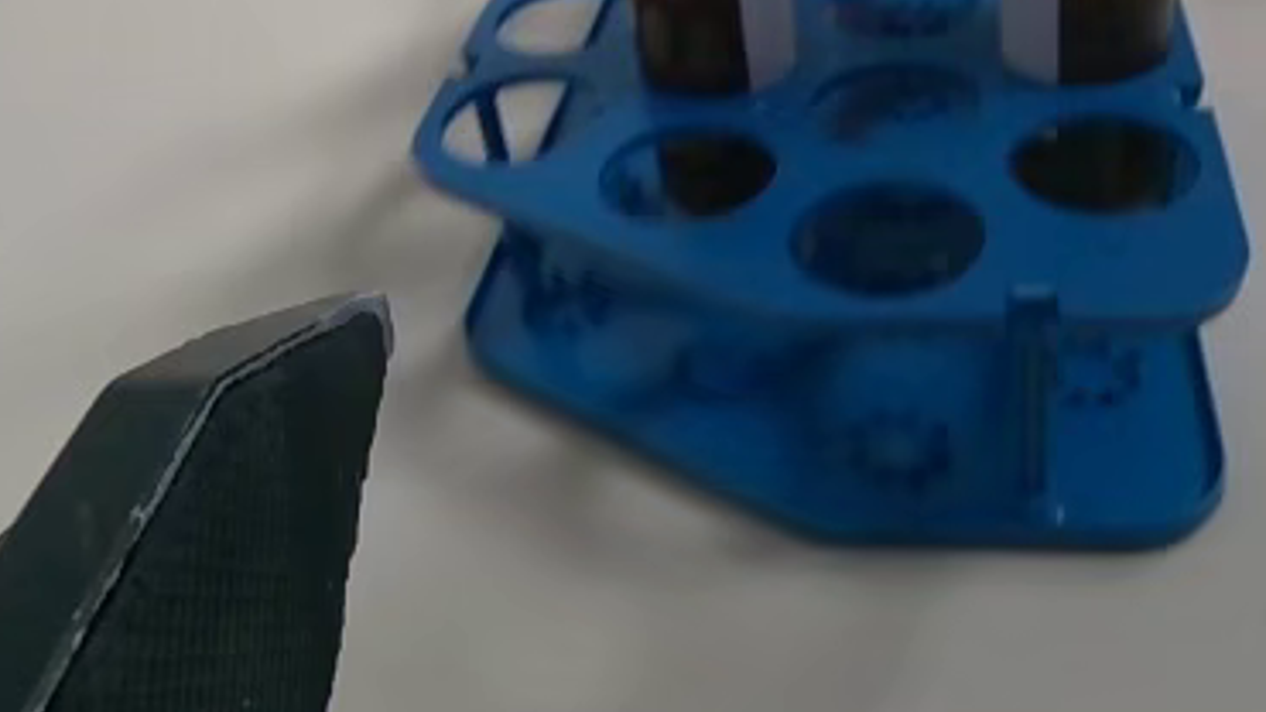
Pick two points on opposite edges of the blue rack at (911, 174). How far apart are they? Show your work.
Physical span ≈ 13.2 cm
Edge pixels: (474, 305), (1199, 89)
Span in the image = √((1199 - 474)² + (305 - 89)²) = 756 px
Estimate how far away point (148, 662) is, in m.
0.065
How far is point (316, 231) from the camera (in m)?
0.281
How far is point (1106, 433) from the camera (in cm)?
20.5
